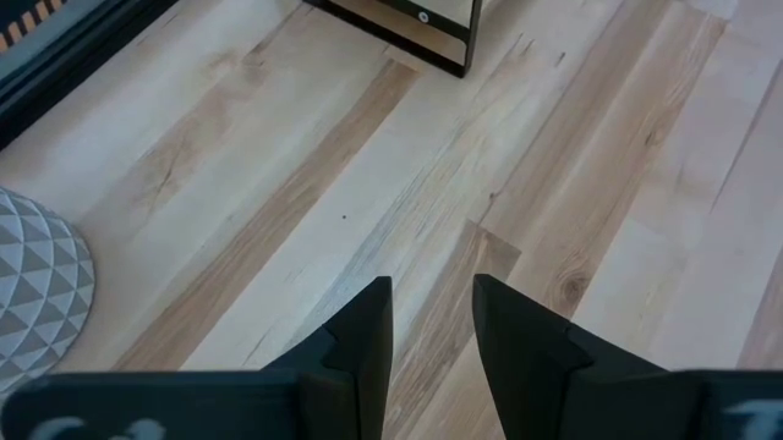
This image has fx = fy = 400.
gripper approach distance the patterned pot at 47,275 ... 9.7 cm
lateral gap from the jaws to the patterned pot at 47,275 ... left: 20.3 cm
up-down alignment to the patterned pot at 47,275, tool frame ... down: 4.6 cm
